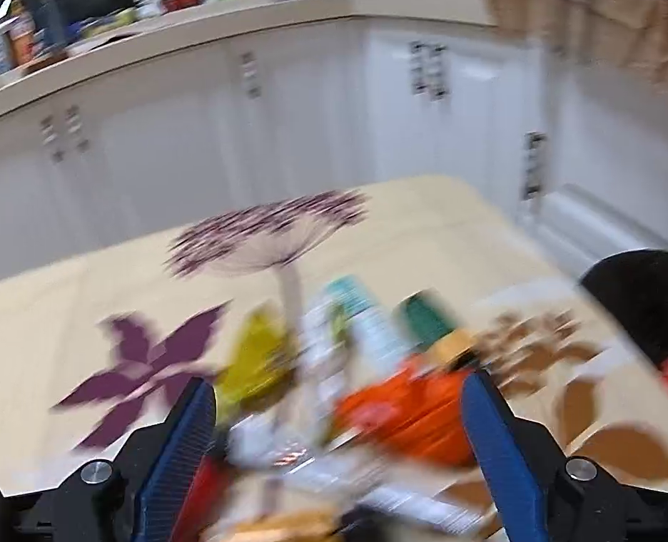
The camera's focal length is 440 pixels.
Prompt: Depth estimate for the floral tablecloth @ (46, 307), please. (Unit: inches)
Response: 12.2

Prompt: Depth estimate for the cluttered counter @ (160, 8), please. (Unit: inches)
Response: 48.7

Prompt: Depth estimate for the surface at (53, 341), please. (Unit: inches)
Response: 10.8

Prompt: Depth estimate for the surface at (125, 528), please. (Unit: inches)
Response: 2.4

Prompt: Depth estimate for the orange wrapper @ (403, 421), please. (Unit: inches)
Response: 6.8

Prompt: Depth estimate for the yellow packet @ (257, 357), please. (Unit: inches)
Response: 8.4

